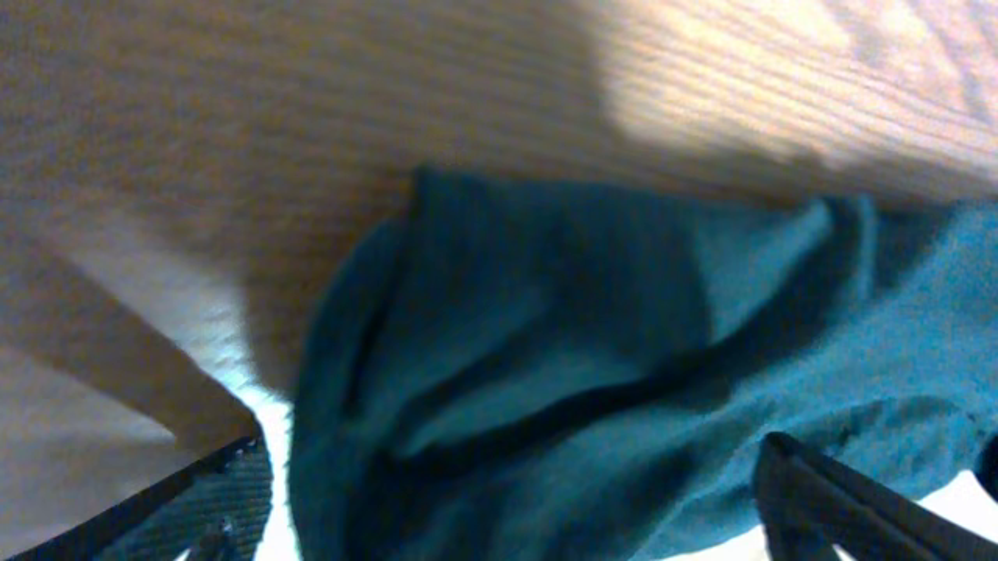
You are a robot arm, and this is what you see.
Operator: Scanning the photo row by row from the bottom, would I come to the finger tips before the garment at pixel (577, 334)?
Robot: Yes.
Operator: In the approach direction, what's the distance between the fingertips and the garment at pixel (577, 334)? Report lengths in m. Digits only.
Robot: 0.03
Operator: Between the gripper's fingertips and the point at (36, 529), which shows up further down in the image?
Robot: The point at (36, 529).
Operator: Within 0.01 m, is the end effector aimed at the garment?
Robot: No.
